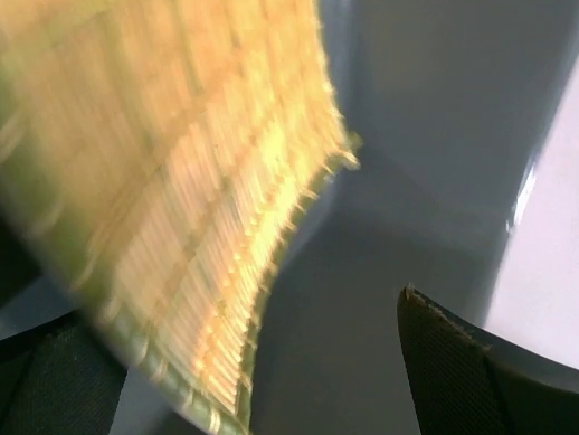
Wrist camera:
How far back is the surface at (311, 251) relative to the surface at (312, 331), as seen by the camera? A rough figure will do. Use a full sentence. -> Measured from the camera, the surface at (311, 251) sits behind the surface at (312, 331) by 58 mm.
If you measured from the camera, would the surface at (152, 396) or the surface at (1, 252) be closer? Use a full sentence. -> Between the surface at (152, 396) and the surface at (1, 252), the one that comes first in depth is the surface at (1, 252).
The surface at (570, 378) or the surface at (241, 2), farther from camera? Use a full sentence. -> Between the surface at (570, 378) and the surface at (241, 2), the more distant from the lens is the surface at (241, 2).
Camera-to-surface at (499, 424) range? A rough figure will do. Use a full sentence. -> The surface at (499, 424) sits 74 mm from the camera.
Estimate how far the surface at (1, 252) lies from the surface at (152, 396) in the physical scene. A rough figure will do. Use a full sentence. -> The surface at (152, 396) and the surface at (1, 252) are 120 mm apart.
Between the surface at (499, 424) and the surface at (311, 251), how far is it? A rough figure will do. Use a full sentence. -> A straight line from the surface at (311, 251) to the surface at (499, 424) would be 252 mm long.
